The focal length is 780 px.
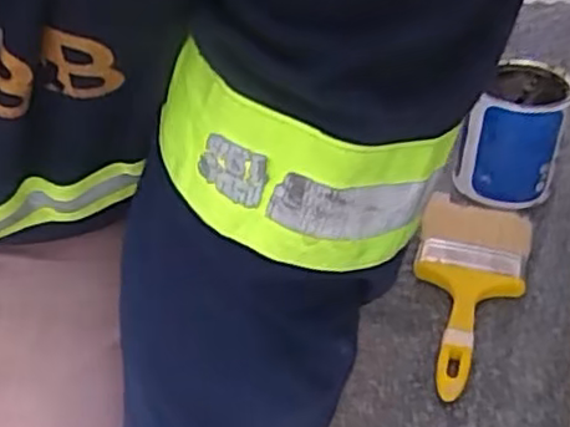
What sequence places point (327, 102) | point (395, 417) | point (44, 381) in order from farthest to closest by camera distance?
point (395, 417), point (44, 381), point (327, 102)

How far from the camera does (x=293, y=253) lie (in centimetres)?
24.4

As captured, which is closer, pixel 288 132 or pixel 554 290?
pixel 288 132

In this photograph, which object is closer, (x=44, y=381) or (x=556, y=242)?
(x=44, y=381)

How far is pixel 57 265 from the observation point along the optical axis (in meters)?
0.401

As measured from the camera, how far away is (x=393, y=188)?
0.783 feet

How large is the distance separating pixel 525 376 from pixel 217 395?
1.415 feet

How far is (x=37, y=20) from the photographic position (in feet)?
0.751

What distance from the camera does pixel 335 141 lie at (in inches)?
8.58

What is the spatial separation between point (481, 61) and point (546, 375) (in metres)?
0.459

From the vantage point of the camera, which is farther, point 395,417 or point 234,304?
point 395,417

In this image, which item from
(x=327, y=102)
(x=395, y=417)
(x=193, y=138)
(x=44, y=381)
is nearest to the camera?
(x=327, y=102)

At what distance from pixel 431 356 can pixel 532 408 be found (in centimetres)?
8.7

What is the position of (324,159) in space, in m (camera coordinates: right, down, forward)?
(0.011, -0.015, 0.221)

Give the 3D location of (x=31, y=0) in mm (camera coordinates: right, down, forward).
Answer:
(-72, -60, 223)

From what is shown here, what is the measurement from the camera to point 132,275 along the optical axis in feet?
0.941

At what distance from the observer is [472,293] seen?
2.274 feet

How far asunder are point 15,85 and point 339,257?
11.6 cm

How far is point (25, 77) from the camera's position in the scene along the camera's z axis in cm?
24.6

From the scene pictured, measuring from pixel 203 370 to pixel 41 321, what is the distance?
0.139 m

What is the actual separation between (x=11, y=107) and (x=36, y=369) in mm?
147

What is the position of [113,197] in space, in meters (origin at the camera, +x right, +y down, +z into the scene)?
(-0.080, -0.008, 0.365)

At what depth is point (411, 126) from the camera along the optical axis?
0.225 m
